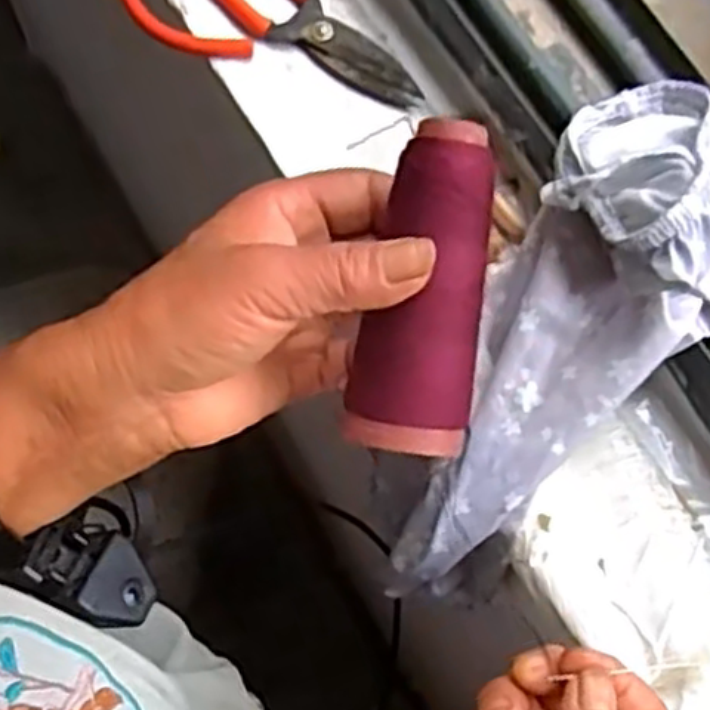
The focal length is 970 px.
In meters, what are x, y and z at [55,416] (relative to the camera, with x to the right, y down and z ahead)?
(-0.098, 0.021, 0.316)

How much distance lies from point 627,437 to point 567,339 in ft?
0.161

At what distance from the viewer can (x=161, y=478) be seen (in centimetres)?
99.4

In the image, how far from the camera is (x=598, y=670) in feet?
1.028

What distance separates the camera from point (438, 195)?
1.006 feet

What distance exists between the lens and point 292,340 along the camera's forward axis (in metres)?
0.354

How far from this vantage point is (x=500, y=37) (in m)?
0.422

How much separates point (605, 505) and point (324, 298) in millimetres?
154

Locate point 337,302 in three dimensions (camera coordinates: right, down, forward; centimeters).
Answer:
(-0.5, -1.5, 30.4)

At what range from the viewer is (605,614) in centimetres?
36.5

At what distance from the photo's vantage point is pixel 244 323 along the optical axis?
0.982 feet

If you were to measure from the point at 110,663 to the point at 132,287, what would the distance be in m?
0.126

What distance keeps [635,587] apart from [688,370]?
0.088 meters

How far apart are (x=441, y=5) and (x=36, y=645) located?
0.307m

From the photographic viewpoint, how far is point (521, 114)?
1.323ft

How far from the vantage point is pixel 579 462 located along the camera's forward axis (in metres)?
0.384

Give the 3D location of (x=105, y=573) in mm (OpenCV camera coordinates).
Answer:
(-89, 78, 340)
